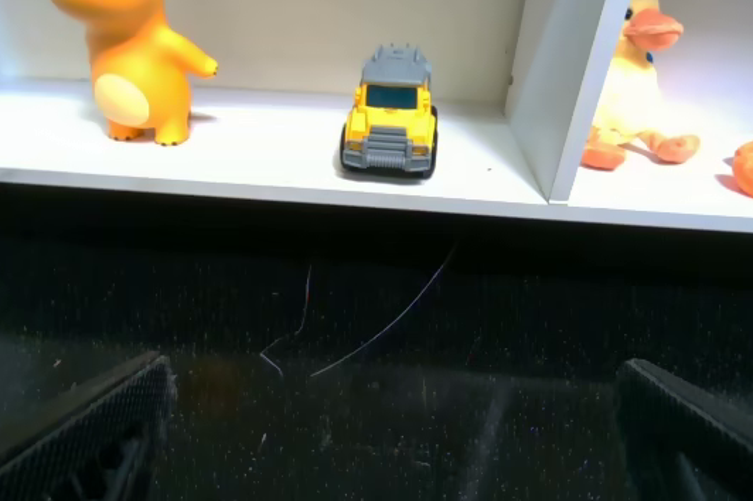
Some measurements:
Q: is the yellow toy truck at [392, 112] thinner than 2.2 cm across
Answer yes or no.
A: no
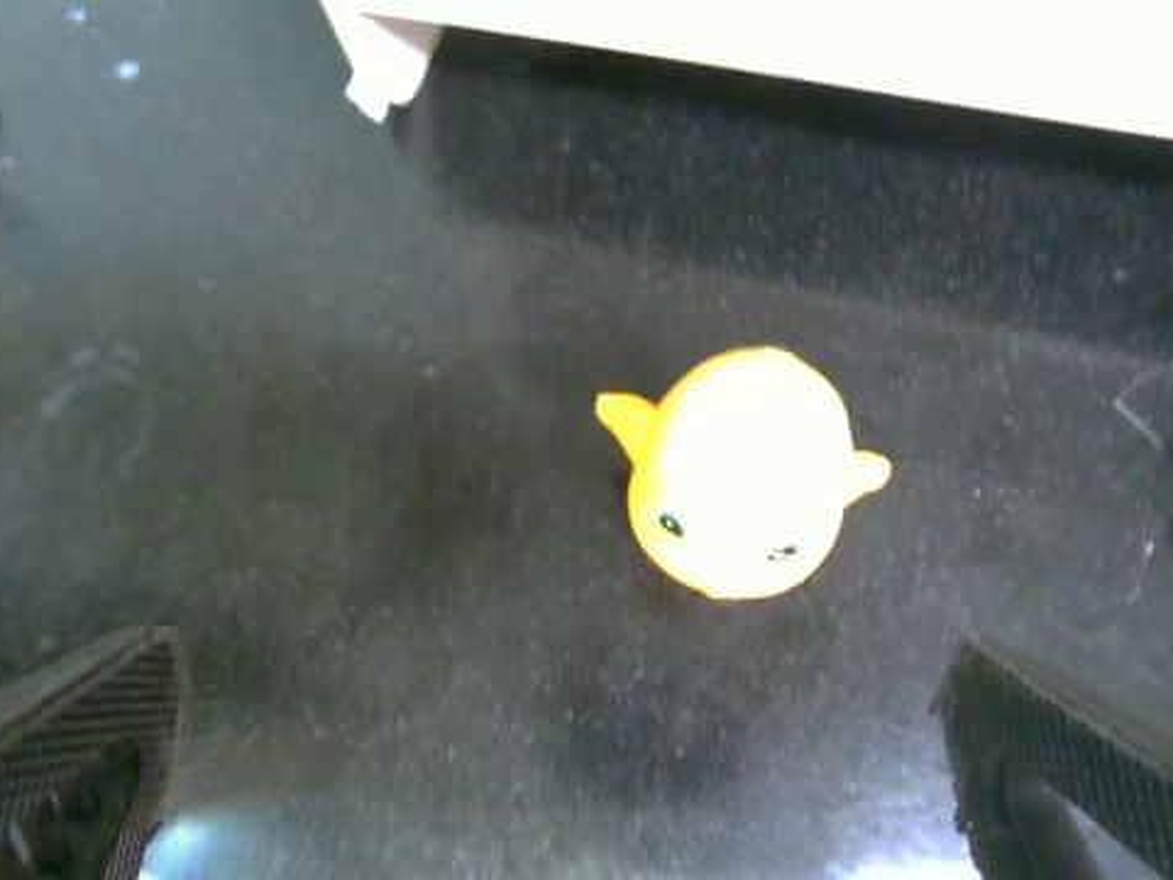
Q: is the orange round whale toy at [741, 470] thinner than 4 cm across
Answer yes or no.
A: no
